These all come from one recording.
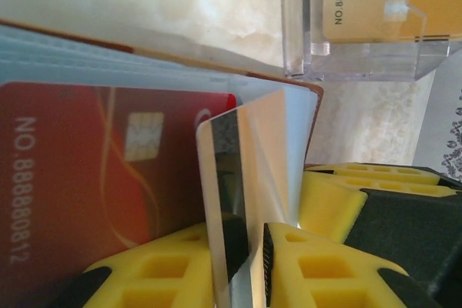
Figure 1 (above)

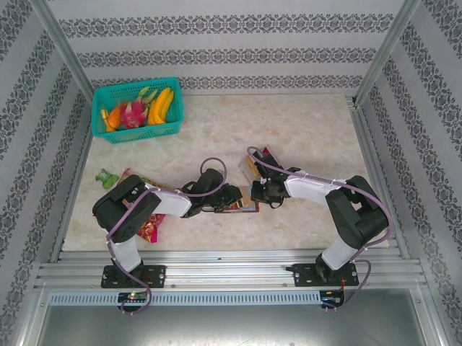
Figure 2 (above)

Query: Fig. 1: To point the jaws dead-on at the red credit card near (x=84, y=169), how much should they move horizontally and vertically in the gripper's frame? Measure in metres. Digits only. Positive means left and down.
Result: [0.03, -0.04]
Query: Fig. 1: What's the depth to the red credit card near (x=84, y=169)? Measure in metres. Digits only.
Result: 0.06
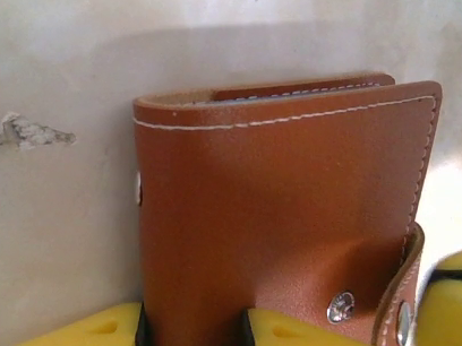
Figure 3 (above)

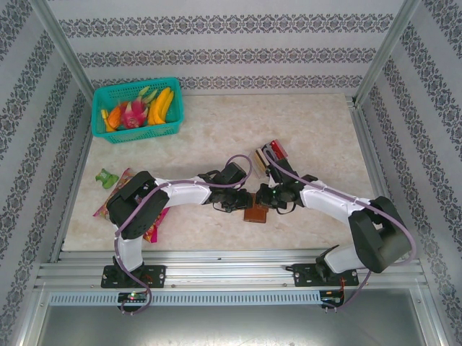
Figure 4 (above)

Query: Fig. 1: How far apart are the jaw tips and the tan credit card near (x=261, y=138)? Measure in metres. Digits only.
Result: 0.03
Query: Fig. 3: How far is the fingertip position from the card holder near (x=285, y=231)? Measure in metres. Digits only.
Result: 0.03
